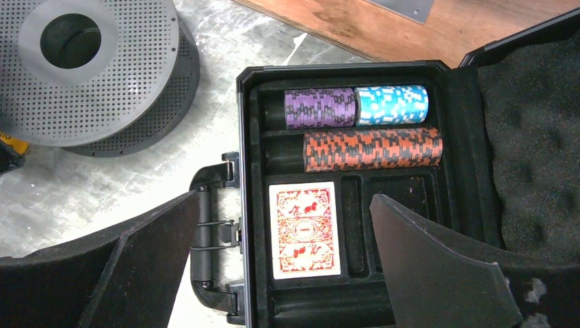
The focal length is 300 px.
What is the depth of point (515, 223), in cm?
26.2
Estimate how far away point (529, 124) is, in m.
0.257
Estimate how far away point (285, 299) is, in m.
0.294
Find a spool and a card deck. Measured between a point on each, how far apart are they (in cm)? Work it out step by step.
Spool: at (87, 32), depth ≈ 29.8 cm
Card deck: at (303, 201), depth ≈ 29.5 cm
Difference in the image plane ≈ 27.7 cm
Depth difference = 29.8 − 29.5 = 0.3 cm
Straight-line distance = √(difference in the image plane² + depth difference²) = √(27.7² + 0.3²) = 27.7 cm
